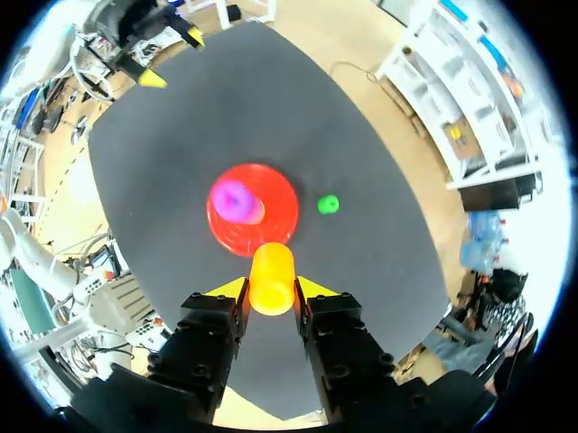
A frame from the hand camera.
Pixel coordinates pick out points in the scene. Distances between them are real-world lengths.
### What's the as-the-crow-flies distance from pixel (326, 87) to pixel (317, 177)? No need to be exact. Reply in plain English.
Somewhere around 23 centimeters.

### Measure pixel (121, 270) to pixel (399, 315), straight line. No need to be exact. Reply in plain English.
Best guess: 122 centimeters.

### Please tell me the depth of pixel (218, 279) as seen from the camera. No need to be exact. Reply in plain English.
It's about 35 centimeters away.

### Could you estimate how far pixel (414, 319) is from the camera? No need to be exact. Reply in plain English.
Pixel (414, 319) sits about 37 centimeters away.

### Camera-to-pixel (178, 96) range? No need to be exact. Reply in plain English.
The depth is 36 centimeters.

### Compute the depth of pixel (121, 270) in camera coordinates. No need to be exact. Reply in plain English.
That's 74 centimeters.

